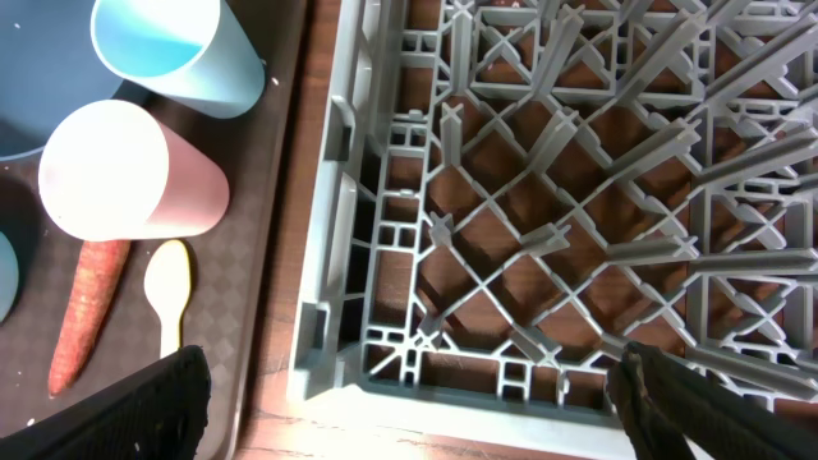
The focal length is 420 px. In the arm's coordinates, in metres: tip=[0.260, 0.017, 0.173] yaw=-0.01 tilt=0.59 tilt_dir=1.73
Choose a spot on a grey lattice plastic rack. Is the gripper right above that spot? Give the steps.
Grey lattice plastic rack: pixel (367, 352)
Where the gripper would land: (435, 324)
Error right in the image: about -0.045 m
Error up in the image: about -0.018 m
Image right, in the arm's axes = (cos(yaw), sin(yaw)) = (cos(-0.01), sin(-0.01)) = (1.000, -0.010)
Image up, in the arm's axes = (-sin(yaw), cos(yaw)) = (0.010, 1.000)
Move = error right * image right + error up * image up = -0.045 * (1.000, -0.010) + (-0.018) * (0.010, 1.000) = (-0.045, -0.018) m
New position = tip + move = (0.260, 0.017) + (-0.045, -0.018) = (0.215, -0.001) m
Distance to move = sqrt((-0.045)^2 + (-0.018)^2) = 0.048 m
Lined up (within 0.02 m)? 0.048 >= 0.02, so no
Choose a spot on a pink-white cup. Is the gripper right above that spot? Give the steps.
Pink-white cup: pixel (132, 187)
Where the gripper would land: (435, 324)
Error right in the image: about -0.160 m
Error up in the image: about 0.073 m
Image right, in the arm's axes = (cos(yaw), sin(yaw)) = (cos(-0.01), sin(-0.01)) = (1.000, -0.010)
Image up, in the arm's axes = (-sin(yaw), cos(yaw)) = (0.010, 1.000)
Move = error right * image right + error up * image up = -0.160 * (1.000, -0.010) + 0.073 * (0.010, 1.000) = (-0.159, 0.075) m
New position = tip + move = (0.260, 0.017) + (-0.159, 0.075) = (0.101, 0.092) m
Distance to move = sqrt((-0.159)^2 + 0.075^2) = 0.176 m
Lined up (within 0.02 m)? 0.176 >= 0.02, so no
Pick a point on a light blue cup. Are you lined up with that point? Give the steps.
Light blue cup: pixel (171, 44)
Where the gripper would land: (435, 324)
Error right in the image: about -0.171 m
Error up in the image: about 0.178 m
Image right, in the arm's axes = (cos(yaw), sin(yaw)) = (cos(-0.01), sin(-0.01)) = (1.000, -0.010)
Image up, in the arm's axes = (-sin(yaw), cos(yaw)) = (0.010, 1.000)
Move = error right * image right + error up * image up = -0.171 * (1.000, -0.010) + 0.178 * (0.010, 1.000) = (-0.169, 0.180) m
New position = tip + move = (0.260, 0.017) + (-0.169, 0.180) = (0.091, 0.197) m
Distance to move = sqrt((-0.169)^2 + 0.180^2) = 0.247 m
Lined up (within 0.02 m)? 0.247 >= 0.02, so no
